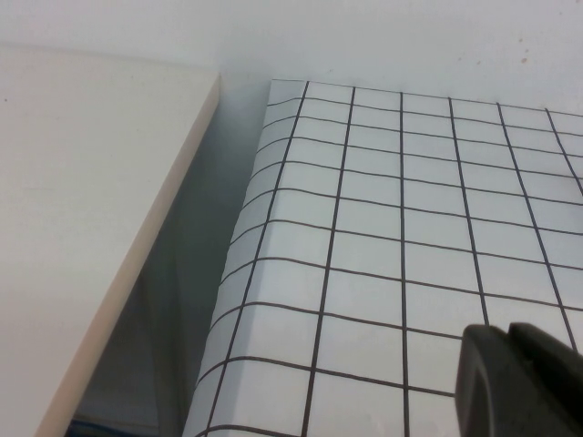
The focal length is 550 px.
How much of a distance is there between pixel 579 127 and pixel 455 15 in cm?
17.1

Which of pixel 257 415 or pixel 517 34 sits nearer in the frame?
pixel 257 415

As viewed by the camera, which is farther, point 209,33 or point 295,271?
point 209,33

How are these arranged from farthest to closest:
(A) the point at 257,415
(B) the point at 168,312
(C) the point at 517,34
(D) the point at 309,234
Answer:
(B) the point at 168,312, (C) the point at 517,34, (D) the point at 309,234, (A) the point at 257,415

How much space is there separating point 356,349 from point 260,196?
0.564 ft

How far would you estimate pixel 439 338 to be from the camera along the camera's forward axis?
1.150 feet

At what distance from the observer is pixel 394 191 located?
1.520ft

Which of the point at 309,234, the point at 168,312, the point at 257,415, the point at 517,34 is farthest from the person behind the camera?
the point at 168,312

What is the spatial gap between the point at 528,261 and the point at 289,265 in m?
0.18

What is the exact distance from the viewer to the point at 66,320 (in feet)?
1.08

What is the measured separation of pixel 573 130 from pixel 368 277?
0.32 m

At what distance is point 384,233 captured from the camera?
0.42 metres

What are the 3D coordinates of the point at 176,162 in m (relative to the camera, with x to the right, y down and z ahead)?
(-0.096, -0.054, 0.473)

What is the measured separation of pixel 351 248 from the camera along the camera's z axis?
40.7 centimetres

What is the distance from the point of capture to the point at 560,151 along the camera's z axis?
0.53 metres

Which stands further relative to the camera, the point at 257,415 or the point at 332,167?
the point at 332,167

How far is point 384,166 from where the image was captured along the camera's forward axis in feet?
1.61

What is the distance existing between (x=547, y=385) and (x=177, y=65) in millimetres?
583

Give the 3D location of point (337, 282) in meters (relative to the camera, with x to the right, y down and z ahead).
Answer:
(0.034, 0.040, 0.381)

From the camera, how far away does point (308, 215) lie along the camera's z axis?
433 mm

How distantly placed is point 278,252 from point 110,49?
0.36 metres

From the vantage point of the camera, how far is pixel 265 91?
2.041 feet

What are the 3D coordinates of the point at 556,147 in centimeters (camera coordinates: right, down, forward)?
(25.7, -7.6, 53.2)
